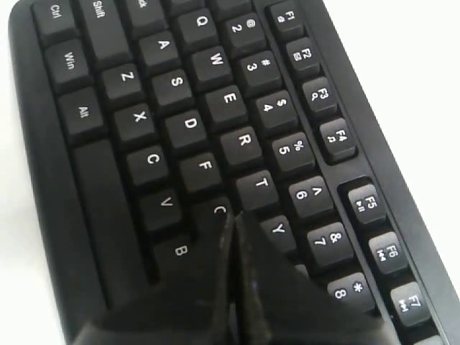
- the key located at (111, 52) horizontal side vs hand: Left
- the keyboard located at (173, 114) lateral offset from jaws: Left by 2.4 centimetres
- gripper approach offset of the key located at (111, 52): 5.8 centimetres
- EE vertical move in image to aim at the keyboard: Up
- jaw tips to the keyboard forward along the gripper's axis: 4.5 centimetres
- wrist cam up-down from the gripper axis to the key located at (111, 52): Up by 6.3 centimetres
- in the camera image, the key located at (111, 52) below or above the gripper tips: Above
